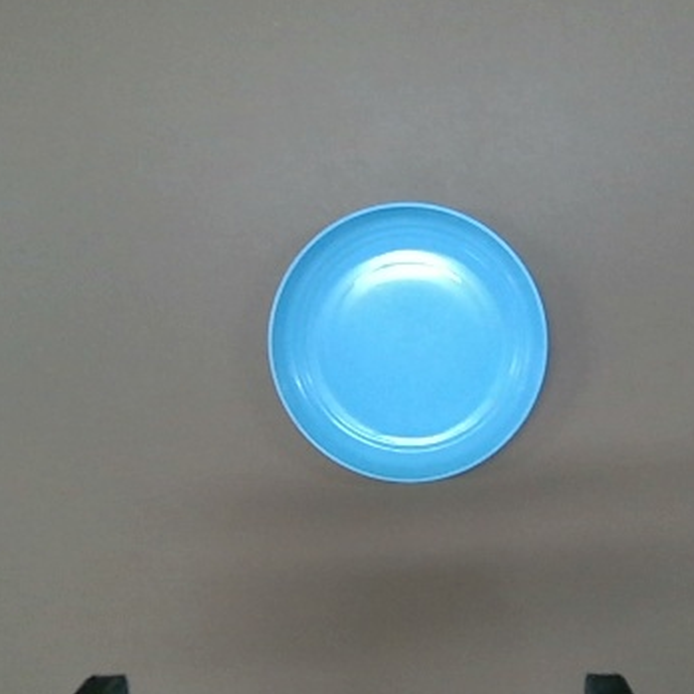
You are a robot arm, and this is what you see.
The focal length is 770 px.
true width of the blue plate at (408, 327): 20 centimeters
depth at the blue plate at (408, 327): 56 centimeters
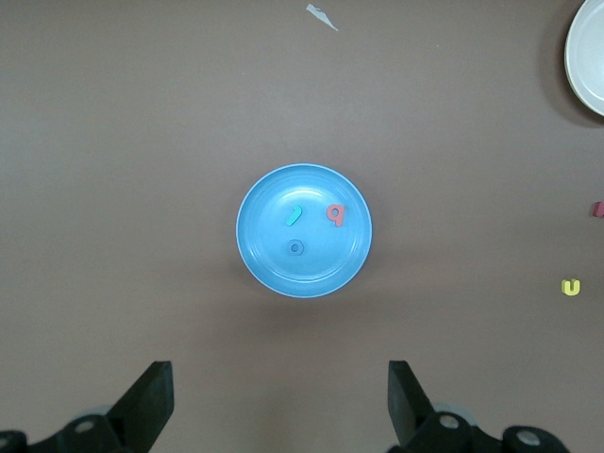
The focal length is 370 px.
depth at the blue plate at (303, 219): 55 centimeters
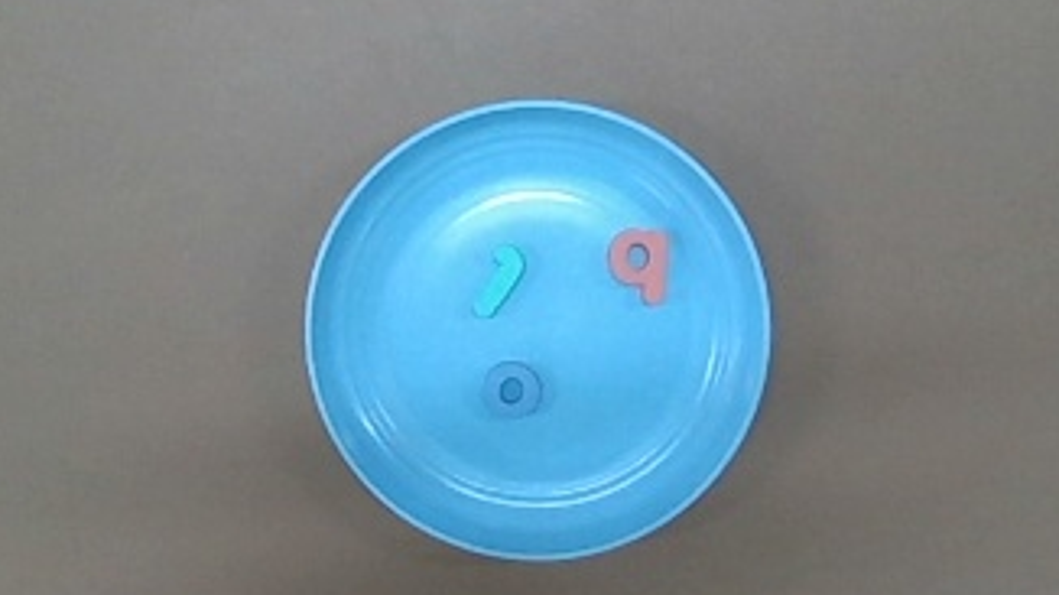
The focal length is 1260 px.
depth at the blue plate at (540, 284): 55 centimeters
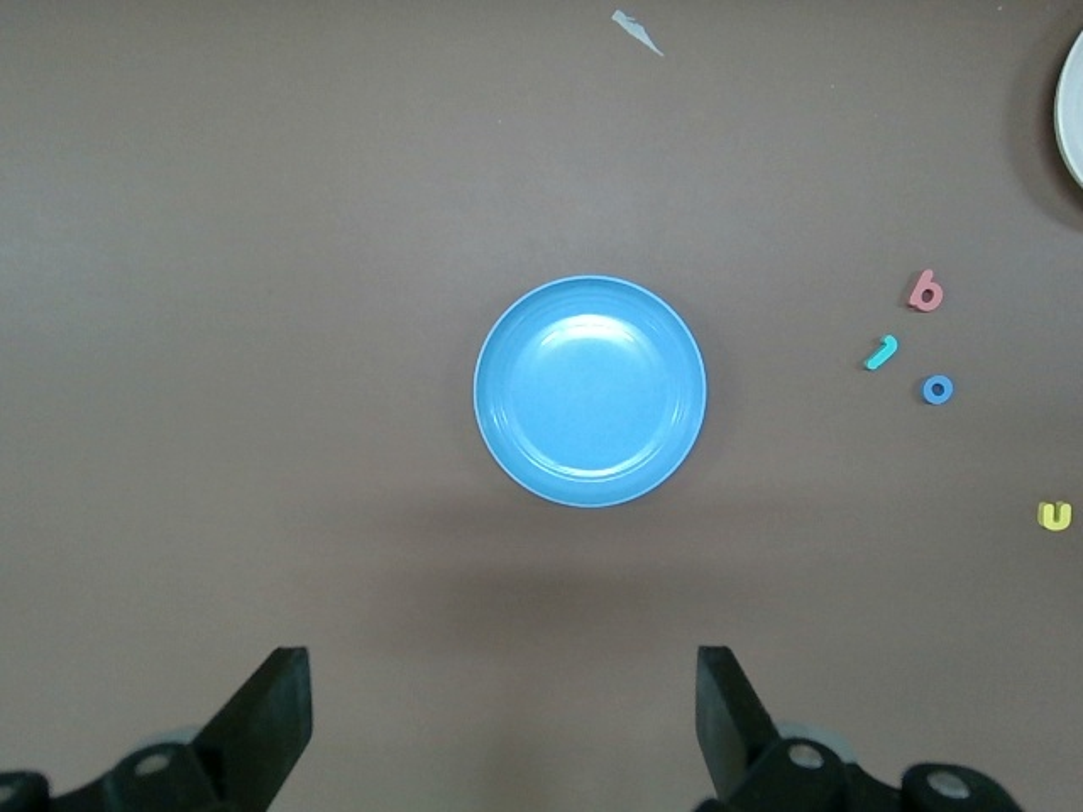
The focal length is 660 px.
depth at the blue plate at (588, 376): 57 centimeters
